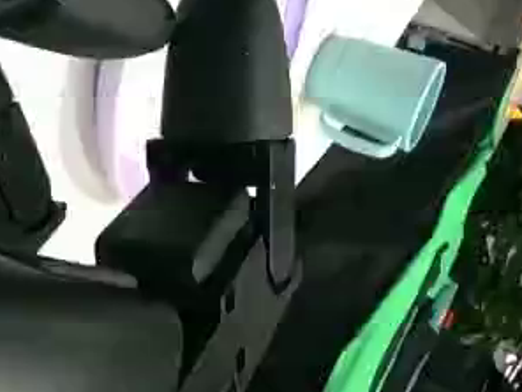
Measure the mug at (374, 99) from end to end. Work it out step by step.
Real size ≈ 10.7 cm
Endpoints: (304, 81), (430, 114)
Size in the image = √((430 − 304)² + (114 − 81)²) = 130 px
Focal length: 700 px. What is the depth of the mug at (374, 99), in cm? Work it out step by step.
Distance = focal length × real size ÷ size in the image = 700 × 10.7 ÷ 130 = 57.6 cm
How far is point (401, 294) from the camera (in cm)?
97.2
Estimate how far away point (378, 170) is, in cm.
103.0
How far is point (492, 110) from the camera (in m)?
1.089
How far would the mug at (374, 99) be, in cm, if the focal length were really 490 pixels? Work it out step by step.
Distance = focal length × real size ÷ size in the image = 490 × 10.7 ÷ 130 = 40.3 cm
